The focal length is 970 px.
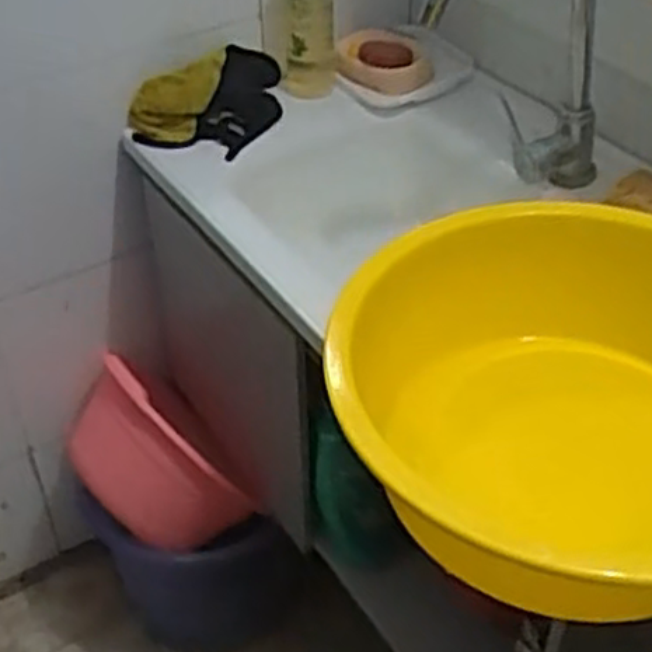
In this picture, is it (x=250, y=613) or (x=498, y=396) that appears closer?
(x=498, y=396)

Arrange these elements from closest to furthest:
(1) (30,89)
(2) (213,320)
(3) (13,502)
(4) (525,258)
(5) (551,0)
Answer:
(4) (525,258) → (5) (551,0) → (1) (30,89) → (2) (213,320) → (3) (13,502)

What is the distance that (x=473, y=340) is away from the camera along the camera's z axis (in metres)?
0.866

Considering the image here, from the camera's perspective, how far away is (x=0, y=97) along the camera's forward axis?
3.698ft

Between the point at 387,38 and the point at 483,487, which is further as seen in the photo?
the point at 387,38

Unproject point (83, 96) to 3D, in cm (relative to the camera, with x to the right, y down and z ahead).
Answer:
(-30.0, -28.5, 117.0)

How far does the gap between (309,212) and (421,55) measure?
23.9 centimetres

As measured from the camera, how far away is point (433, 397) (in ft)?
2.857

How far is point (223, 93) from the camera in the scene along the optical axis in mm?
1151

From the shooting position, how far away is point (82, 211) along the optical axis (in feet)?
4.051

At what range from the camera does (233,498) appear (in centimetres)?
125.0

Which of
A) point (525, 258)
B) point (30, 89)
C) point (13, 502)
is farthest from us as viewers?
point (13, 502)

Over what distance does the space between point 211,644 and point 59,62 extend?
89.8 cm

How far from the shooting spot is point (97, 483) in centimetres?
126.9

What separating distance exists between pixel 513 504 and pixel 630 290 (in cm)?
20.4

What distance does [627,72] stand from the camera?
1.038m

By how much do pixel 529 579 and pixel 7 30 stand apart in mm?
835

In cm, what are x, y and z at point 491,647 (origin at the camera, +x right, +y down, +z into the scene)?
(18.7, 36.5, 112.3)

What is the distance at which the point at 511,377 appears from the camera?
86.2 cm

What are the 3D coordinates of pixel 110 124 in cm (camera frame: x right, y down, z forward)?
(-27.2, -25.5, 119.7)

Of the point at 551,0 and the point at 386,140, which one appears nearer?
the point at 551,0

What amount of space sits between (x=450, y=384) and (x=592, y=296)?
0.143 meters

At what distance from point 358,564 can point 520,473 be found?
39.8 cm
